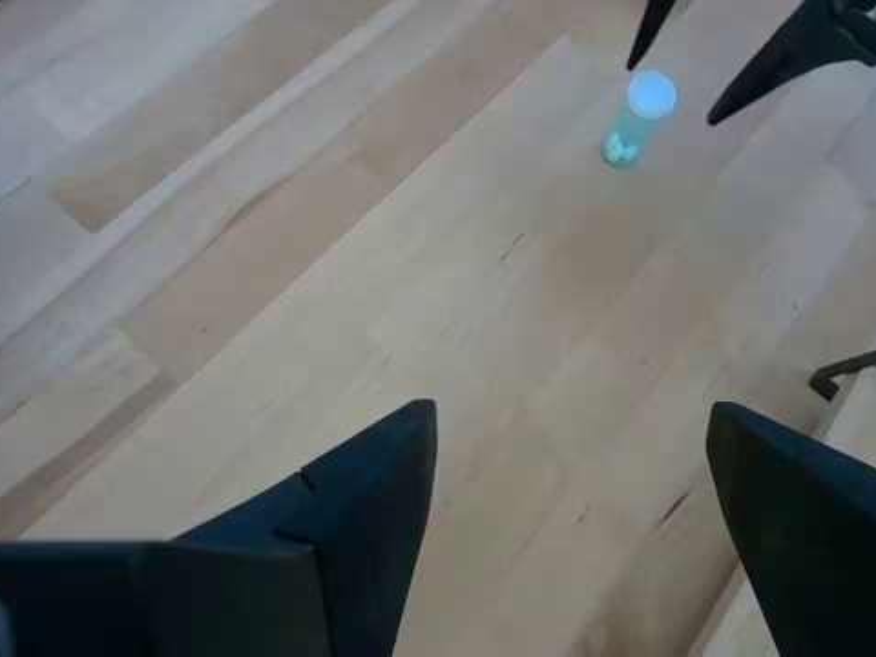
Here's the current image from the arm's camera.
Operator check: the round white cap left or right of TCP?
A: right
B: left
A
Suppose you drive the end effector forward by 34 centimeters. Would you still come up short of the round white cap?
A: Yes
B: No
B
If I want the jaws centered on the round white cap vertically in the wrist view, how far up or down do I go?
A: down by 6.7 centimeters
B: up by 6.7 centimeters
B
